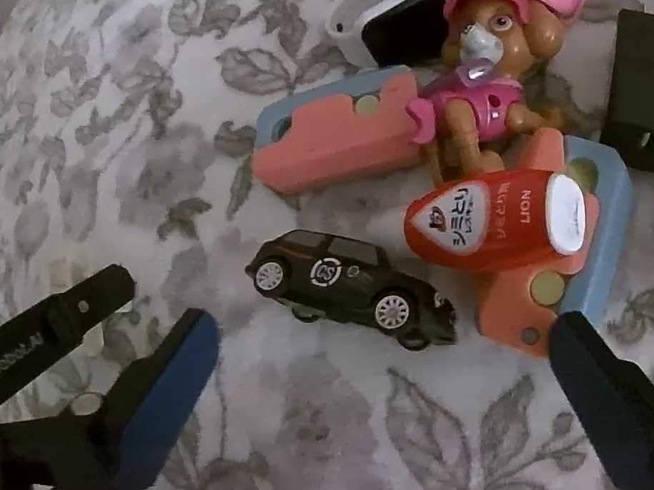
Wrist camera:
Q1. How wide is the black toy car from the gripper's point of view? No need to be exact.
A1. 1 inch.

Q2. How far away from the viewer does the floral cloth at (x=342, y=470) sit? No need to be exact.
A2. 6 inches.

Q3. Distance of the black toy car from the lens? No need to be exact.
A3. 5 inches.

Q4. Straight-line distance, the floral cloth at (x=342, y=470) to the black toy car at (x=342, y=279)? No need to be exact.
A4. 3 inches.

